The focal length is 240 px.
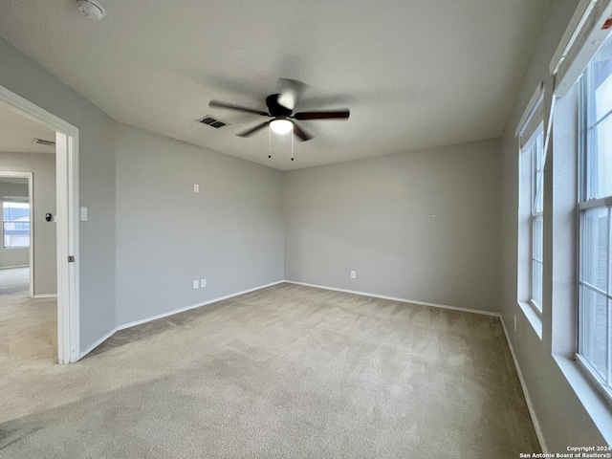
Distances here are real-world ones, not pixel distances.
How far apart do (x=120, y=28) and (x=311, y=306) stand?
11.6 ft

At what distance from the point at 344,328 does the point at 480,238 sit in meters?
2.32

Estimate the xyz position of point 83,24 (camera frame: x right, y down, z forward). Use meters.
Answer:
(-1.35, -1.25, 1.49)

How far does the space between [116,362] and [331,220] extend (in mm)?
3664

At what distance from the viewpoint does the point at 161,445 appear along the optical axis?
4.52ft

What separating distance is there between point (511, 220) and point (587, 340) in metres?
1.68

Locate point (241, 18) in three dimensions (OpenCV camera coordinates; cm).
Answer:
(-38, -125, 145)

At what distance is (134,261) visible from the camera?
305 cm

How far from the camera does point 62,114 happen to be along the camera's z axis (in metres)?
2.08

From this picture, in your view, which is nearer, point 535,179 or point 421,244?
point 535,179

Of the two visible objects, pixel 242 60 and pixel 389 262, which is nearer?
pixel 242 60

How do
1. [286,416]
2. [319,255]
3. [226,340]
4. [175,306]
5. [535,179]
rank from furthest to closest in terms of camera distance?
[319,255] → [175,306] → [226,340] → [535,179] → [286,416]

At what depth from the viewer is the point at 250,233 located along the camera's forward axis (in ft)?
15.2

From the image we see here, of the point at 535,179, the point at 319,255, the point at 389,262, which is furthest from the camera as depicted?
the point at 319,255

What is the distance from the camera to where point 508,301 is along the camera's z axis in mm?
2684

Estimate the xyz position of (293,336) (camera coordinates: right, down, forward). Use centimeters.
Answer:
(-15, 121, 277)

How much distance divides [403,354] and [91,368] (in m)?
2.81

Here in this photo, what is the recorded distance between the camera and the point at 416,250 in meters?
3.93

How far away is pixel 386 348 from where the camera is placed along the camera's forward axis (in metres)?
2.49

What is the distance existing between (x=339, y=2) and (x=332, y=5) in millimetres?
43

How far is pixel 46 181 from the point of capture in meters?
4.33

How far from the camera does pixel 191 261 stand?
12.0ft
